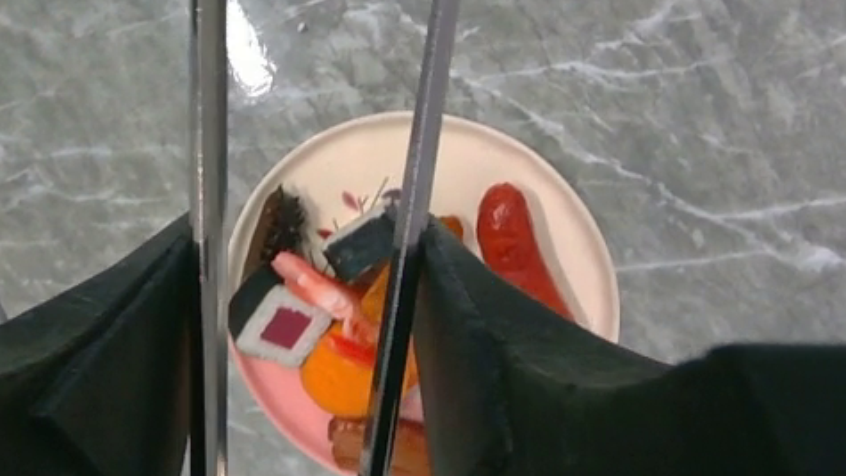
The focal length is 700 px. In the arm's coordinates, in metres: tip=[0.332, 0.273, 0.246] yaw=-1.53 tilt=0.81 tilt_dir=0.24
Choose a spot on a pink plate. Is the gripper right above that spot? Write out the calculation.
Pink plate: pixel (349, 164)
Going straight down, the gripper lands at: (414, 137)
Offset right in the image ≈ -0.034 m
Offset up in the image ≈ -0.016 m
Image right, in the arm's axes = (cos(yaw), sin(yaw)) = (cos(-1.53), sin(-1.53)) = (0.041, -0.999)
Image up, in the arm's axes = (-sin(yaw), cos(yaw)) = (0.999, 0.041)
Move = offset right × image right + offset up × image up = -0.034 × (0.041, -0.999) + (-0.016) × (0.999, 0.041) = (-0.017, 0.033) m
New position = tip + move = (0.332, 0.273) + (-0.017, 0.033) = (0.315, 0.306) m
Length of the move = √((-0.017)² + 0.033²) = 0.037 m
Lined up (within 0.02 m)? 0.037 ≥ 0.02, so no
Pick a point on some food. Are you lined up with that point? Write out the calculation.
Food: pixel (504, 227)
Going straight down, the gripper lands at: (414, 137)
Offset right in the image ≈ 0.047 m
Offset up in the image ≈ -0.041 m
Image right, in the arm's axes = (cos(yaw), sin(yaw)) = (cos(-1.53), sin(-1.53)) = (0.041, -0.999)
Image up, in the arm's axes = (-sin(yaw), cos(yaw)) = (0.999, 0.041)
Move = offset right × image right + offset up × image up = 0.047 × (0.041, -0.999) + (-0.041) × (0.999, 0.041) = (-0.039, -0.049) m
New position = tip + move = (0.332, 0.273) + (-0.039, -0.049) = (0.293, 0.224) m
Length of the move = √((-0.039)² + (-0.049)²) = 0.063 m
Lined up (within 0.02 m)? 0.063 ≥ 0.02, so no
